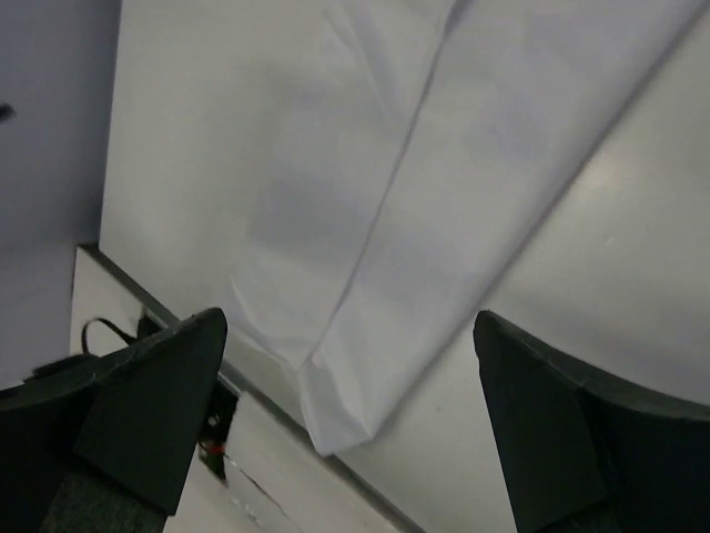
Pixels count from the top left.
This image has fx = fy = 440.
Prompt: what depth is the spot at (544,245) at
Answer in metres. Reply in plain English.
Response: The spot at (544,245) has a depth from the camera of 0.279 metres.

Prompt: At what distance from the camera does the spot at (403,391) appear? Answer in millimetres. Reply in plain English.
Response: The distance between the lens and the spot at (403,391) is 357 millimetres.

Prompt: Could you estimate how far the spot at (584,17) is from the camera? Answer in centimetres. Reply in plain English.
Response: The range from the camera to the spot at (584,17) is 24.9 centimetres.

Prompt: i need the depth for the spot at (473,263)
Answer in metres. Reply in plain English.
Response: The camera is separated from the spot at (473,263) by 0.308 metres.

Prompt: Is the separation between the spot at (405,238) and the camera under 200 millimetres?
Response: No

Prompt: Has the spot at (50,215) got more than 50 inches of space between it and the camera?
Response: No

